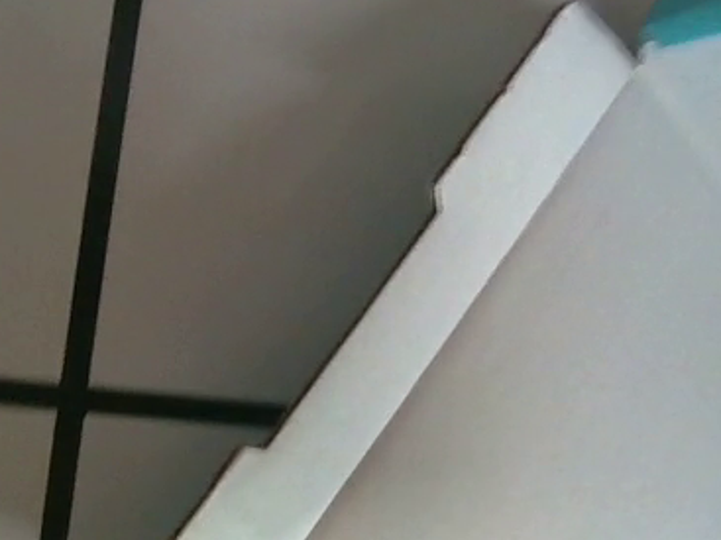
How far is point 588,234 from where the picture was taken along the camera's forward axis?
147 millimetres

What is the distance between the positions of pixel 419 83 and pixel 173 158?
0.043 metres

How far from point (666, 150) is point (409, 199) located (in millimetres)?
57

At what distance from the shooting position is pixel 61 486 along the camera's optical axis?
10.8 centimetres

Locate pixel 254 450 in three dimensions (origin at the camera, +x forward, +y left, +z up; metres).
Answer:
(0.114, 0.016, -0.027)

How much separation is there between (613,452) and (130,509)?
9.1 centimetres

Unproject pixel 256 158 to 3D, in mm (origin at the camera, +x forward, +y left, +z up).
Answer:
(120, 16, 17)

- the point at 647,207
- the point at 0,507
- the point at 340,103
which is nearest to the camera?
the point at 0,507

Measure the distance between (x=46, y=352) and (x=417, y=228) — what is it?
0.204ft

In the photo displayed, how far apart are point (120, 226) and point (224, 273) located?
17 millimetres

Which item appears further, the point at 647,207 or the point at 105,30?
the point at 647,207

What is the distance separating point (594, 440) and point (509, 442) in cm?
1.9

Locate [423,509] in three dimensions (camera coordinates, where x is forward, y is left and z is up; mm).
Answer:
(133, -11, -42)

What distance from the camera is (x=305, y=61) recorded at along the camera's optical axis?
0.405ft

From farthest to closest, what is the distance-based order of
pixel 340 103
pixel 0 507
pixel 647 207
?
pixel 647 207 → pixel 340 103 → pixel 0 507

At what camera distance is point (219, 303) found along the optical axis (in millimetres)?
118

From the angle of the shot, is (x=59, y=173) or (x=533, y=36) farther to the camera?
(x=533, y=36)

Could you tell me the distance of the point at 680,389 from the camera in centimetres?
15.7

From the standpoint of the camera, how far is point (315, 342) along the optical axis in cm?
12.4

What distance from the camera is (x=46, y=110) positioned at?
4.23 inches

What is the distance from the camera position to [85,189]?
11.0 centimetres

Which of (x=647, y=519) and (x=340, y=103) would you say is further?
(x=647, y=519)

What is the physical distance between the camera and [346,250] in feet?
0.415
